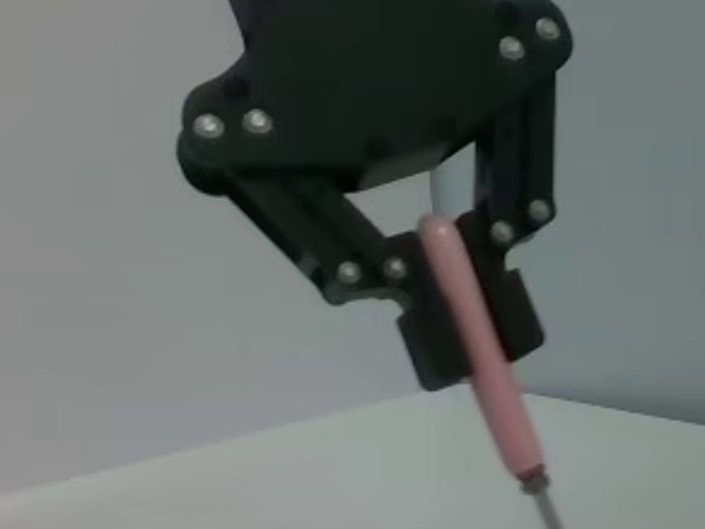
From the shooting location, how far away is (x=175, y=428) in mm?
955

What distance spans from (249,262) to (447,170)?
16.0 cm

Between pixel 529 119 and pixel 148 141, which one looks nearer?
pixel 529 119

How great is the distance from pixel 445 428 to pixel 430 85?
63.2 centimetres

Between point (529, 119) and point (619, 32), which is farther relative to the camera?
point (619, 32)

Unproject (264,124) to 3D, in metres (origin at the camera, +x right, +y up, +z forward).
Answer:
(-0.019, 0.030, 0.311)

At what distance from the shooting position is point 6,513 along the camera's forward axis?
2.823 ft

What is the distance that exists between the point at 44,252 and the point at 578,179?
0.329m

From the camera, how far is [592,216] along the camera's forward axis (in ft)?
3.004

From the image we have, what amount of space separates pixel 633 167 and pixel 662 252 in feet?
0.180

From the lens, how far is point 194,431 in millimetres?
963

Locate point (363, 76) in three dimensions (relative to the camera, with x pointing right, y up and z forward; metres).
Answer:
(0.002, 0.041, 0.315)

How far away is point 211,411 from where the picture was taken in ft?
3.176

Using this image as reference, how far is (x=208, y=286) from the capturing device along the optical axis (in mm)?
961

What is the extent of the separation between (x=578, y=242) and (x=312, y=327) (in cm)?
19.4

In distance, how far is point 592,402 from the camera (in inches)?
37.24

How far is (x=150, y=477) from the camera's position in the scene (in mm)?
900

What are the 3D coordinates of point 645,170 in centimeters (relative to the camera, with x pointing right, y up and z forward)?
(17.7, 5.7, 86.9)

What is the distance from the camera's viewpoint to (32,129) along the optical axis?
89.2 centimetres

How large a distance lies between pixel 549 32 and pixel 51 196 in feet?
2.035
